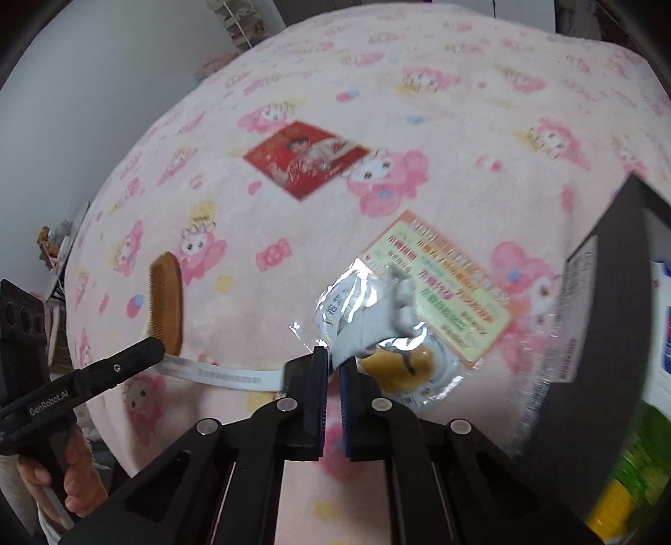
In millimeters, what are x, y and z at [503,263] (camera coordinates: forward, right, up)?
(148, 117, 16)

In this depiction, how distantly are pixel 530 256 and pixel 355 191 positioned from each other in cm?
14.9

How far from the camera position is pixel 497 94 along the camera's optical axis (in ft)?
0.686

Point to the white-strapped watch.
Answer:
(369, 331)

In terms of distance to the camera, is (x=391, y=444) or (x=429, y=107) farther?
(x=429, y=107)

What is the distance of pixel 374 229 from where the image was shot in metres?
0.188

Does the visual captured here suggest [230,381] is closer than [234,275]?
Yes

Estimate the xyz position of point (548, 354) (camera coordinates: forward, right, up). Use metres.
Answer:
(0.119, 0.140, -0.044)

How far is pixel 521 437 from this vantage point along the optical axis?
0.106 meters

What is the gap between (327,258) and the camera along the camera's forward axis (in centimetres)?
19.1

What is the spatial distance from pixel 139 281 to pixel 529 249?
0.393 meters

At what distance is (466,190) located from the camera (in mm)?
175

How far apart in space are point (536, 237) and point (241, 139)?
1.167 ft

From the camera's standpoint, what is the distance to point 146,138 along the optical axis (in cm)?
52.1

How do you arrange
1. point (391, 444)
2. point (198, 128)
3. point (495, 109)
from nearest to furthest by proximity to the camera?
point (391, 444) → point (495, 109) → point (198, 128)

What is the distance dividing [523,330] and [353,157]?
206 millimetres

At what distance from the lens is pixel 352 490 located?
0.415 feet

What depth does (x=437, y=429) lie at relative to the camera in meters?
0.069
